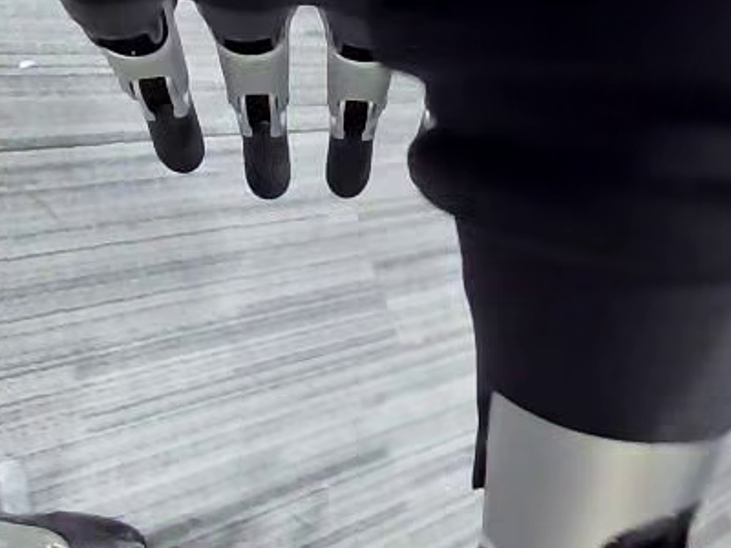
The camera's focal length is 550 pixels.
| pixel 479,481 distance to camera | 0.088 metres |
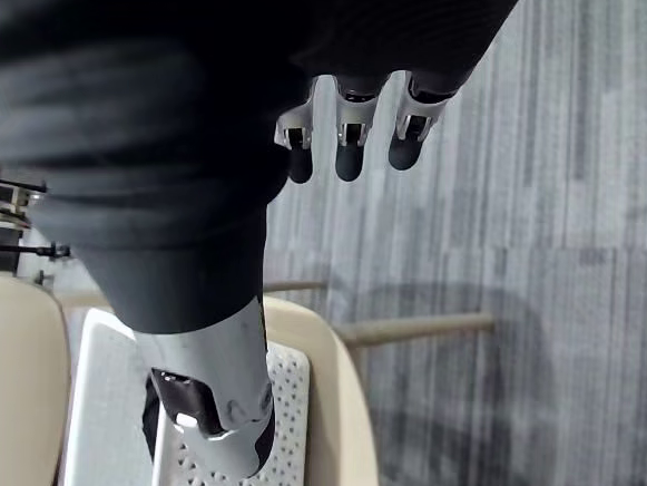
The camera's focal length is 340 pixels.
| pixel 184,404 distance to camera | 0.080 metres |
